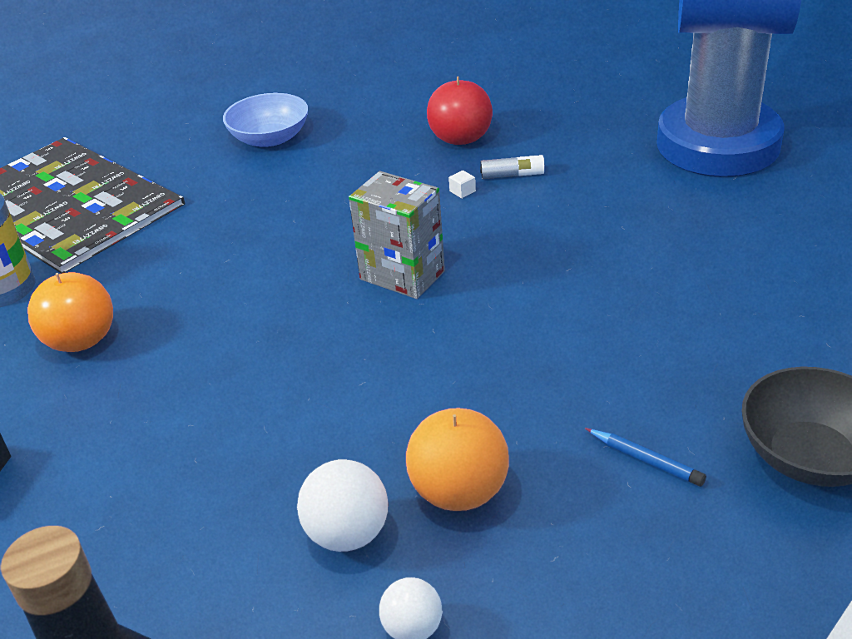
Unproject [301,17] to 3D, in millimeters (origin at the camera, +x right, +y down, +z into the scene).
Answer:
(-188, -455, 1547)

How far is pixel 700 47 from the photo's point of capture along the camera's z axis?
1.081 metres

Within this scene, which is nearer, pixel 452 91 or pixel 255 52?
pixel 452 91

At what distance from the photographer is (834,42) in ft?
4.476

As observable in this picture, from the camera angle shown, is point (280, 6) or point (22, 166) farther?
point (280, 6)

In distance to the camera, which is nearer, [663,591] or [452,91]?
[663,591]

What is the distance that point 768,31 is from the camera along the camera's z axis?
104.6 cm

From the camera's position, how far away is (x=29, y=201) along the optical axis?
1167 mm

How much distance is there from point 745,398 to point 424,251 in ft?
1.088

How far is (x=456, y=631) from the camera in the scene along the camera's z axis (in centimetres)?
70.7

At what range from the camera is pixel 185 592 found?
2.451ft

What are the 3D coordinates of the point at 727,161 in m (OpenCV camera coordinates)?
(0.327, -0.171, 1.111)

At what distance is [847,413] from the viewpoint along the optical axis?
0.821 metres

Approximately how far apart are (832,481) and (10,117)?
1.110m

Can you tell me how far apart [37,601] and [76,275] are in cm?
60.2

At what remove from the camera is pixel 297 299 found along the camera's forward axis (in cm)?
100.9

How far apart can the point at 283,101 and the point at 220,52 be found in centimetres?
24.6
